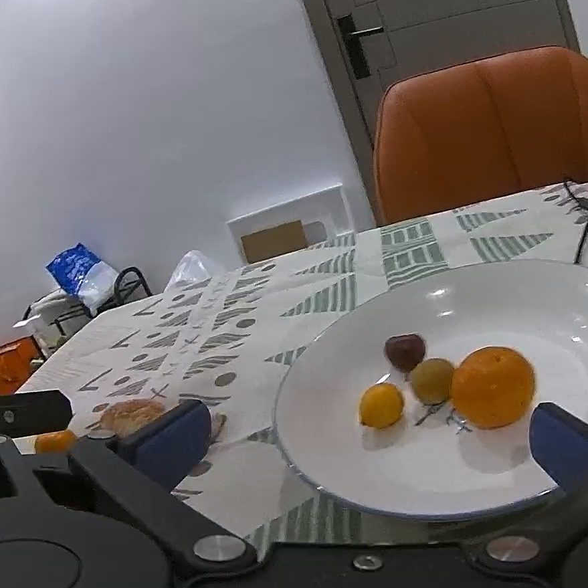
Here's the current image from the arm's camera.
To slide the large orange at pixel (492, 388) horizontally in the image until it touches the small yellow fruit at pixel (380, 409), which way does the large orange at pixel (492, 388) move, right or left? left
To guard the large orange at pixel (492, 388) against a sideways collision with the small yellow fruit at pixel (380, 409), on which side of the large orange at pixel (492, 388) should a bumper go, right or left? left
